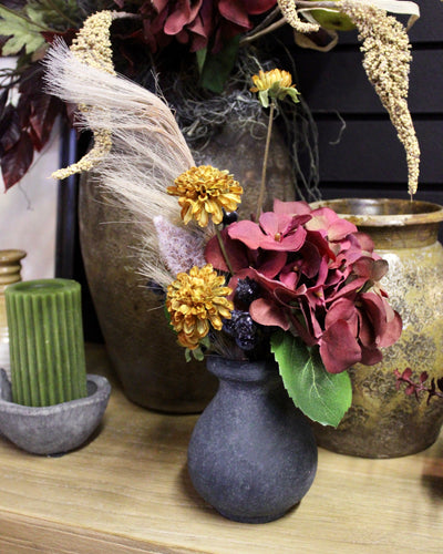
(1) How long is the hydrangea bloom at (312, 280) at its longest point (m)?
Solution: 0.173 m
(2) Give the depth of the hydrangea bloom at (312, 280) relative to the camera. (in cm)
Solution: 88.2 cm
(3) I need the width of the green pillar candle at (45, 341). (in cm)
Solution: 7.7 cm
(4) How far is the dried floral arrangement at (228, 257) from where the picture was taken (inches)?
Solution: 35.8 in
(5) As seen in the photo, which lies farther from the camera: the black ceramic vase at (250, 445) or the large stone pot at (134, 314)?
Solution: The large stone pot
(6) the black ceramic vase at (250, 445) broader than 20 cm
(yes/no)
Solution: No
